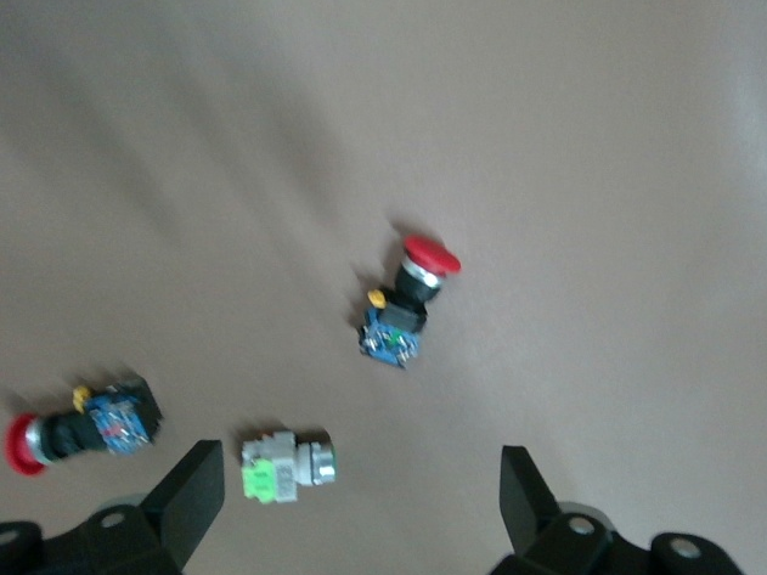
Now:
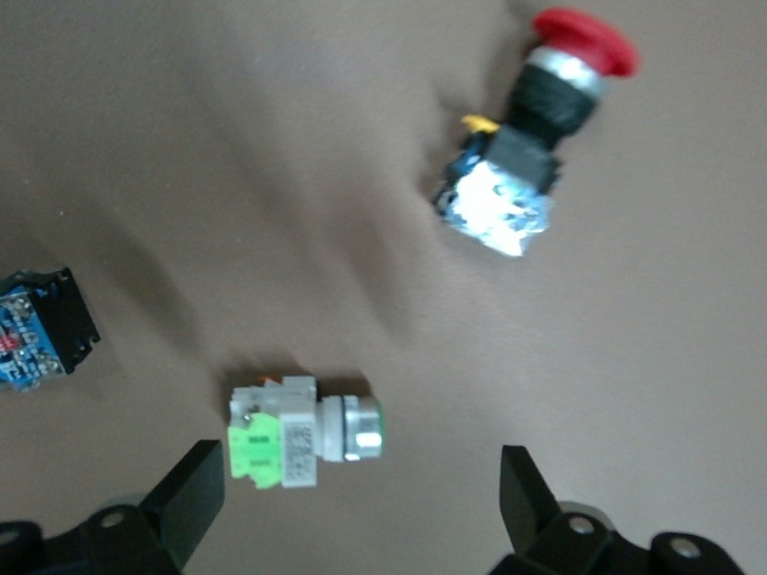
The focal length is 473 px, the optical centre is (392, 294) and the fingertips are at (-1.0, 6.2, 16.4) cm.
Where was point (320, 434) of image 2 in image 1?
[297, 468]
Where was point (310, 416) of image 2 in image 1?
[290, 459]
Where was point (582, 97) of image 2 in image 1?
[428, 288]
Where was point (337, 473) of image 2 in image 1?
[309, 492]
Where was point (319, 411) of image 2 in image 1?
[296, 454]
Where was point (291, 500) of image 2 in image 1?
[282, 510]
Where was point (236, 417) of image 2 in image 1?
[246, 461]
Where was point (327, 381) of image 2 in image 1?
[301, 434]
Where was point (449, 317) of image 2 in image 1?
[370, 400]
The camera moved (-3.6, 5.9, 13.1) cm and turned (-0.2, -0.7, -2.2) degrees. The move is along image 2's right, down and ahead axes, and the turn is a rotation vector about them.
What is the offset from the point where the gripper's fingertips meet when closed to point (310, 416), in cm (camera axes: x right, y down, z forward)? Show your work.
Match in image 1: (290, 459)
Lens distortion: small
Without the rotation = (290, 459) rotated by (0.2, 0.7, 2.2) degrees = (290, 453)
Parallax in y = 453 − 416 = 37 px
Pixels from centre = 453 − 294 = 159 px
Depth = (focal length × move down − pixels from centre × move ahead) / parallax = (473 × 5.9 − 159 × 13.1) / 37 = (2790.7 − 2082.9) / 37 = 707.8 / 37 = 19.1 cm
Right of the camera = (x − centre x) × depth / focal length = (310 − 392) × 19.1 / 473 = -3.3 cm
Down from the camera = (y − centre y) × depth / focal length = (416 − 294) × 19.1 / 473 = 4.9 cm
Offset = (right, down, depth) − fingertips = (-3.3, 4.9, 19.1) − (-1.0, 6.2, 16.4) = (-2.3, -1.3, 2.7) cm
Would the fingertips close on that exact spot? no
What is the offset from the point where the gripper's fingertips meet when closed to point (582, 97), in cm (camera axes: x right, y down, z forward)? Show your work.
Match in image 1: (428, 288)
Lens distortion: small
Without the rotation = (428, 288) rotated by (0.2, 0.7, 2.2) degrees = (434, 288)
Parallax in y = 288 − 97 = 191 px
Pixels from centre = 288 − 294 = -6 px
Depth = (focal length × move down − pixels from centre × move ahead) / parallax = (473 × 5.9 − (-6) × 13.1) / 191 = (2790.7 − (-78.6)) / 191 = 2869.3 / 191 = 15.0 cm
Right of the camera = (x − centre x) × depth / focal length = (582 − 392) × 15.0 / 473 = 6.0 cm
Down from the camera = (y − centre y) × depth / focal length = (97 − 294) × 15.0 / 473 = -6.2 cm
Offset = (right, down, depth) − fingertips = (6.0, -6.2, 15.0) − (-1.0, 6.2, 16.4) = (7.0, -12.4, -1.4) cm
Would the fingertips close on that exact spot? no
